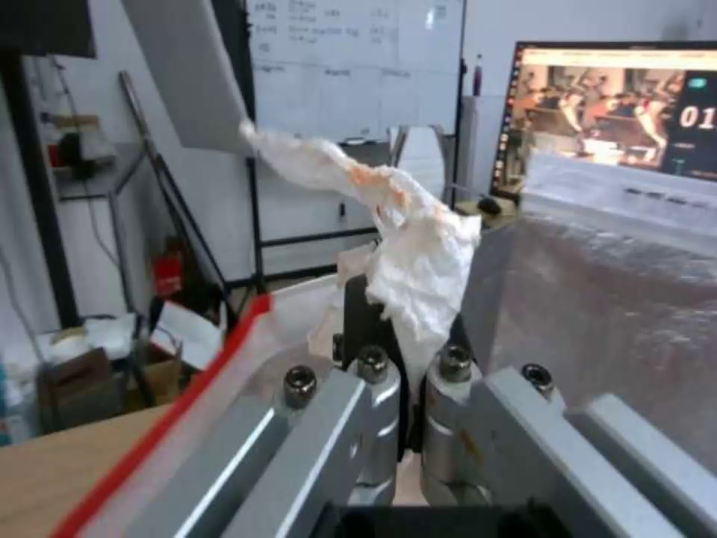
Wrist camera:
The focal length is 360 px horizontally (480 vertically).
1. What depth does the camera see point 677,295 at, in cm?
The depth is 20.9 cm.
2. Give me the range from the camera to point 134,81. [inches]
Around 90.9 in.
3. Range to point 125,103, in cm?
Looks like 233.3 cm.
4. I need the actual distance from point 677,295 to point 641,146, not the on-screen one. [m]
1.000 m
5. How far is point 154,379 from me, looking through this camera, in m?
About 1.472 m from the camera.
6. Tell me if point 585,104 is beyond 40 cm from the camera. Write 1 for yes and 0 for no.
1
